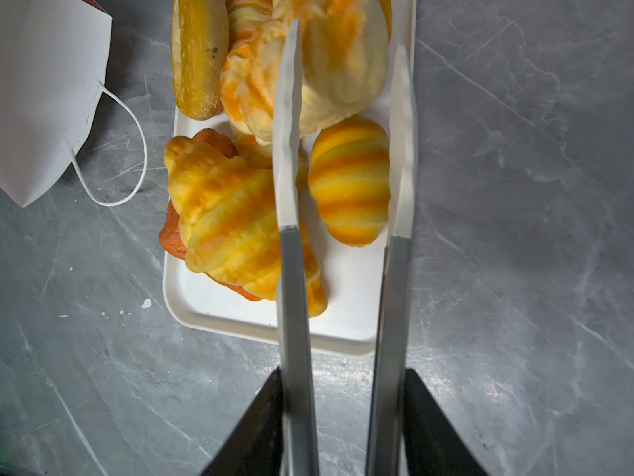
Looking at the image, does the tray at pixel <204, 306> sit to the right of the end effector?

nope

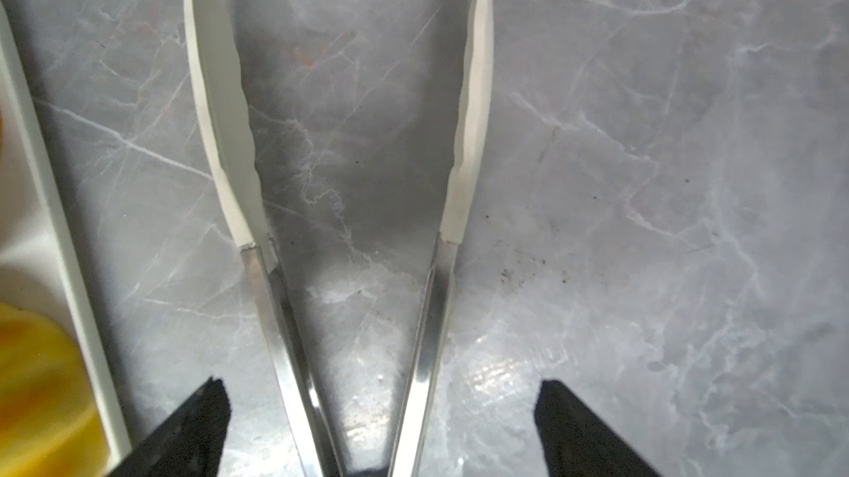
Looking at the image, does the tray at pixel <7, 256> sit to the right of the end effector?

nope

